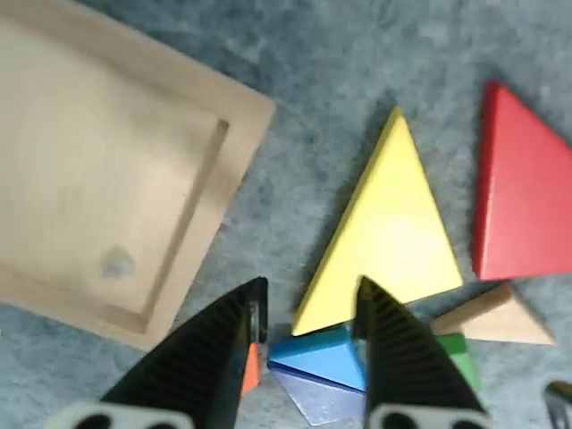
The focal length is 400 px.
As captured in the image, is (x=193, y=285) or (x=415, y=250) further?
(x=193, y=285)

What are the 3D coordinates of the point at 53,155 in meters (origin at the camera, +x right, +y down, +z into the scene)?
(-0.081, -0.020, 0.135)

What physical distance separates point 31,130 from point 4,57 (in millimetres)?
23

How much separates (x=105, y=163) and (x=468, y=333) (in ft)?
0.481

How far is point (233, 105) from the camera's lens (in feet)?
0.378

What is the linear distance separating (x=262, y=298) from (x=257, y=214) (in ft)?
0.136

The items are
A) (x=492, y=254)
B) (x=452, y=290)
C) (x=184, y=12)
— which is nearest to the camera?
(x=184, y=12)

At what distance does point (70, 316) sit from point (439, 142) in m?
0.155

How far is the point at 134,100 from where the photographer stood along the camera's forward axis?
124mm

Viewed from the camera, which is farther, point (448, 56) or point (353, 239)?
point (353, 239)

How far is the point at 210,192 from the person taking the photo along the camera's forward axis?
131 mm

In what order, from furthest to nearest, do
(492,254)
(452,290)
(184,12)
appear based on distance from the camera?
(452,290), (492,254), (184,12)

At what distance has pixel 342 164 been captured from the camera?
0.434 ft

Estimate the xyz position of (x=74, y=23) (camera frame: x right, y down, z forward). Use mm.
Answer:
(-58, -50, 106)

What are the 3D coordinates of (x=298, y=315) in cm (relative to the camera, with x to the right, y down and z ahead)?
(0.1, 4.1, 16.2)

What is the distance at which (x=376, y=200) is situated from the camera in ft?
0.427

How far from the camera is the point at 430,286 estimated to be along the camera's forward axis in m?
0.148

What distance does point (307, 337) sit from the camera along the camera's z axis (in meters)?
0.172

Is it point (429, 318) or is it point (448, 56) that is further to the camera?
point (429, 318)

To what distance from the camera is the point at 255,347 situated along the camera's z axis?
0.568ft

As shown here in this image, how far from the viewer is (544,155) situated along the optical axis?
0.388ft

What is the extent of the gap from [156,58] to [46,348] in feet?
0.505
